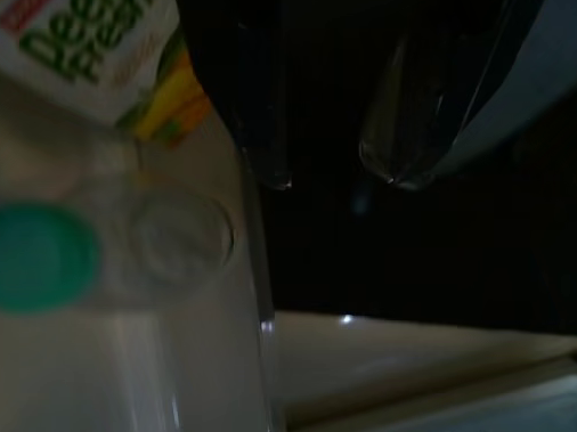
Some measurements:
Prompt: Estimate how far from the lens point (536, 0) is.
Response: Around 61mm.

Prompt: Check whether the distance from the camera to point (530, 8) exceeds 47mm.
Response: Yes.

Prompt: Distance from point (232, 91) to point (445, 99)?
Response: Around 34mm.

Prompt: Check whether the distance from the camera to point (241, 122) exceeds 30mm.
Response: Yes.

